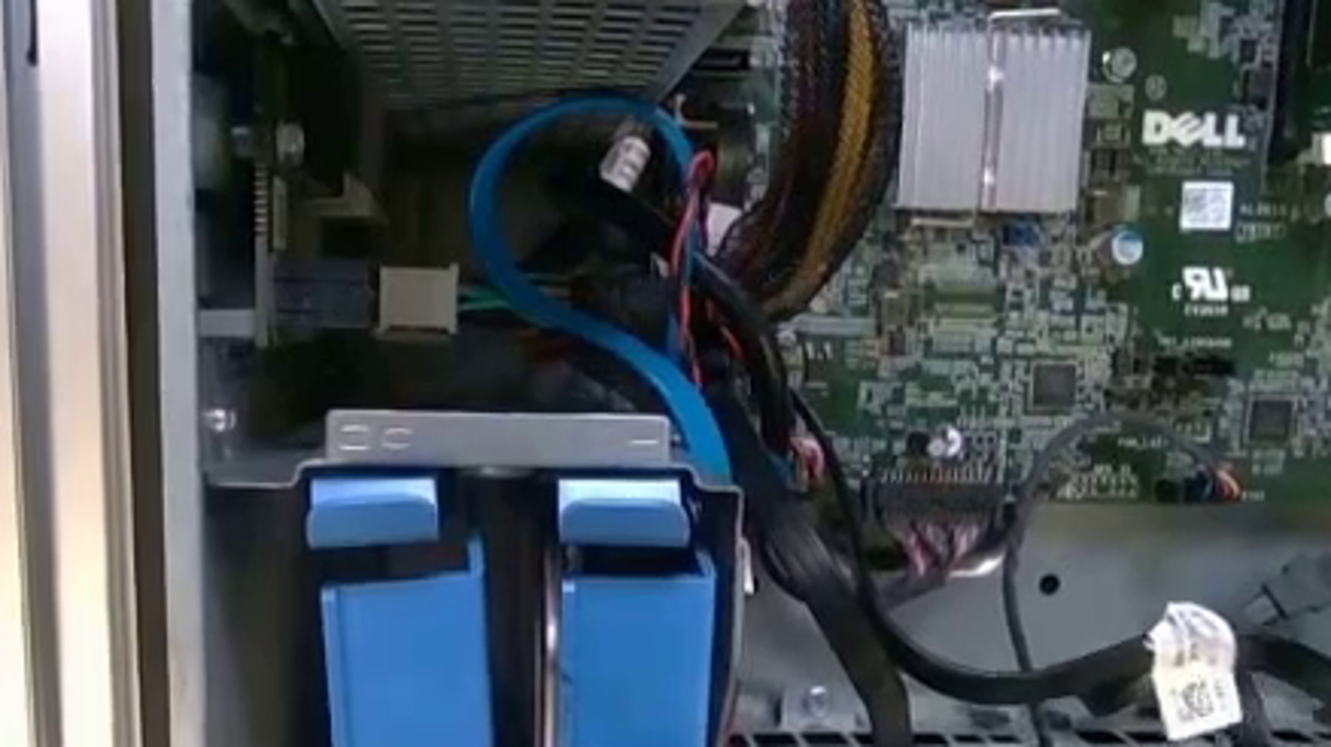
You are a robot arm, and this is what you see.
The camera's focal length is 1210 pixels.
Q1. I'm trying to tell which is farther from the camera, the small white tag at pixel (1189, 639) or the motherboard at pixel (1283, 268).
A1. the motherboard

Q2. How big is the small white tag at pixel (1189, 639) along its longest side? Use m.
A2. approximately 0.021 m

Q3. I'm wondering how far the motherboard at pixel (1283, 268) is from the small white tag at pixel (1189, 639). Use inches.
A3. approximately 5.9 in

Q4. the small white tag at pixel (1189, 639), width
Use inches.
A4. approximately 0.5 in

